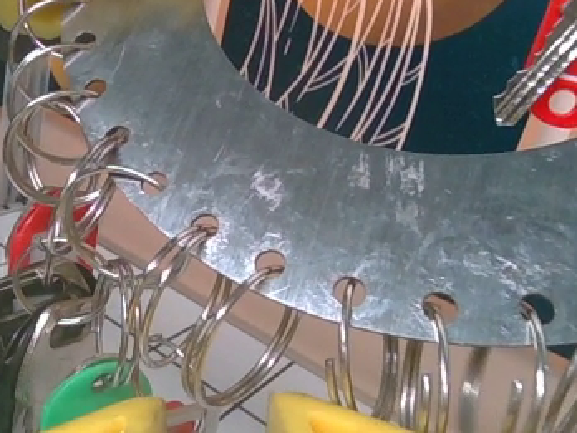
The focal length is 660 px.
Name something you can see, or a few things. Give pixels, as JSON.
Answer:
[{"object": "green-headed key", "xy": [90, 394]}, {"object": "flat grey metal keyring", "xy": [372, 181]}]

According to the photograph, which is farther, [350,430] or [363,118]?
[363,118]

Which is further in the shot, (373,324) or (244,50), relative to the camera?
(244,50)

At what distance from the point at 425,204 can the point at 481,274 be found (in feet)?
0.040

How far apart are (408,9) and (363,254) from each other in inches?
20.46

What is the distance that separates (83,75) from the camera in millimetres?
111

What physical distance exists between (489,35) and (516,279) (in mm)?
497

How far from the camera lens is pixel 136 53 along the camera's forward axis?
0.111 meters

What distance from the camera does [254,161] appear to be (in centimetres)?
10.1

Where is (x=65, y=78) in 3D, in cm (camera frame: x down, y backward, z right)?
(-2.5, -11.3, -4.0)

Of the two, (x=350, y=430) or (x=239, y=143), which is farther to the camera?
(x=239, y=143)

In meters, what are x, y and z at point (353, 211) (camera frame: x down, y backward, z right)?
(-0.001, -0.098, 0.009)

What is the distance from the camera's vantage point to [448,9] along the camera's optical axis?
0.558m

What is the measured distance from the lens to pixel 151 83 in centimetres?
10.8

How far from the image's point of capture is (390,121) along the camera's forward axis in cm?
60.2

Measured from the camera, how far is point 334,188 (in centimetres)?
10.0

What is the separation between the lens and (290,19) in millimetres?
630
